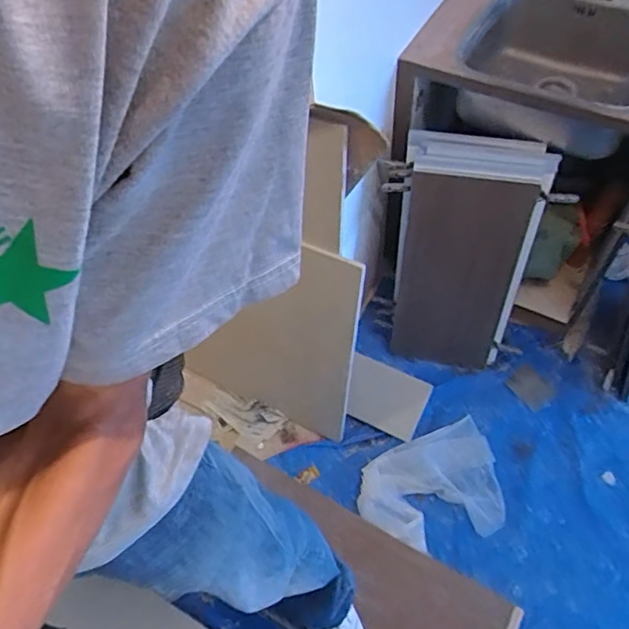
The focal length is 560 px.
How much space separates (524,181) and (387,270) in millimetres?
545

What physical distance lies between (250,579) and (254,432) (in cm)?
113.8

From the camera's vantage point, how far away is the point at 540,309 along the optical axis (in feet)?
6.57

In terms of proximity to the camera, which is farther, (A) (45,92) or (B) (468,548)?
(B) (468,548)

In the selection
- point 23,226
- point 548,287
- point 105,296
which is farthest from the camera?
point 548,287

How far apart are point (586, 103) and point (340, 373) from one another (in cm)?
102.7

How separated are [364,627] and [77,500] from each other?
1018 mm

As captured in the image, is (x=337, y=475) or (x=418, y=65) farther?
(x=337, y=475)

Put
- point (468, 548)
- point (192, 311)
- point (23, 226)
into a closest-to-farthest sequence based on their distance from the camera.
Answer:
point (23, 226) → point (192, 311) → point (468, 548)

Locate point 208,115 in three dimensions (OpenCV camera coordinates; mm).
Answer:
(-37, -69, 193)

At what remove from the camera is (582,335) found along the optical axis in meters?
1.98

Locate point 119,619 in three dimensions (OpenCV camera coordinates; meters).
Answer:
(-0.257, 0.402, 0.736)

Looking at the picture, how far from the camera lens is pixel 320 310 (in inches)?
57.41

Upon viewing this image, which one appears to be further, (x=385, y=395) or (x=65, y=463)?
(x=385, y=395)

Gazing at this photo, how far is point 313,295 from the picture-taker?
1450 mm

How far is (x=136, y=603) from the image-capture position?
743 mm

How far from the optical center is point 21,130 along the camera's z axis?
0.16m

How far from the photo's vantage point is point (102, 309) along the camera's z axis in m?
0.24

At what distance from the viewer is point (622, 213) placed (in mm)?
1496

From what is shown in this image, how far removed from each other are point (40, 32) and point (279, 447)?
1.73m

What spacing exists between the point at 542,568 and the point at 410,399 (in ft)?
1.96

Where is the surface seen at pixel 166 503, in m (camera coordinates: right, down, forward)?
(-0.122, 0.156, 0.460)

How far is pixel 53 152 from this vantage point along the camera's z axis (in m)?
0.16
